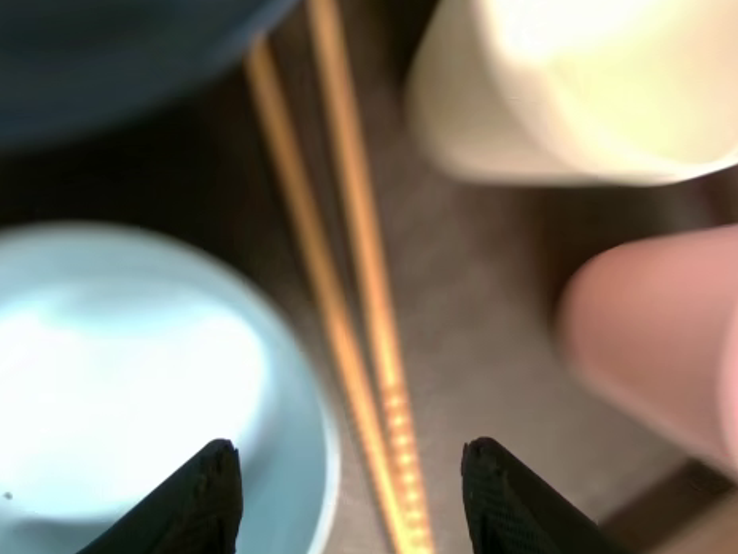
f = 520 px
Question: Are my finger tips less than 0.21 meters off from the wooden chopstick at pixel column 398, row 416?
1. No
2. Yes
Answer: 2.

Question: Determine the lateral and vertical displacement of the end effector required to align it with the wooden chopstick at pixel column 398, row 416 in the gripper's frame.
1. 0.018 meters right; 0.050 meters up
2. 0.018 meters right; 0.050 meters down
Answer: 2.

